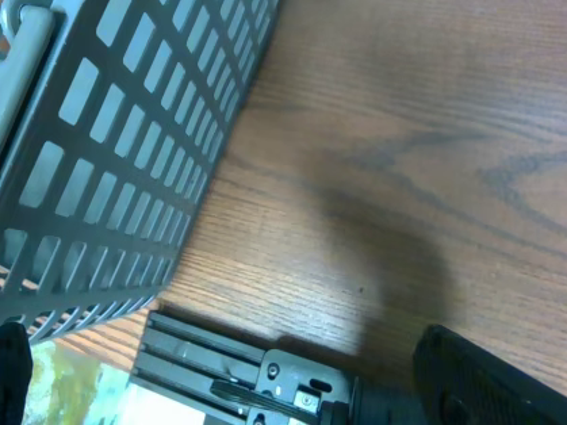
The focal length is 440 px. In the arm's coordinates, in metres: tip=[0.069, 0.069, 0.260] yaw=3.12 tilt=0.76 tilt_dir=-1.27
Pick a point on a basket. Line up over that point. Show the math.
Basket: at (54, 152)
Going straight down, the gripper lands at: (314, 322)
Error right in the image ≈ -0.065 m
Error up in the image ≈ 0.061 m
Image right, in the arm's axes = (cos(yaw), sin(yaw)) = (cos(3.12), sin(3.12)) = (-1.000, 0.022)
Image up, in the arm's axes = (-sin(yaw), cos(yaw)) = (-0.022, -1.000)
Move = error right × image right + error up × image up = -0.065 × (-1.000, 0.022) + 0.061 × (-0.022, -1.000) = (0.064, -0.062) m
Goal = tip + move = (0.069, 0.069) + (0.064, -0.062) = (0.133, 0.007) m
Distance to move = √(0.064² + (-0.062)²) = 0.089 m
Lined up before the move (within 0.02 m)? 0.089 ≥ 0.02, so no
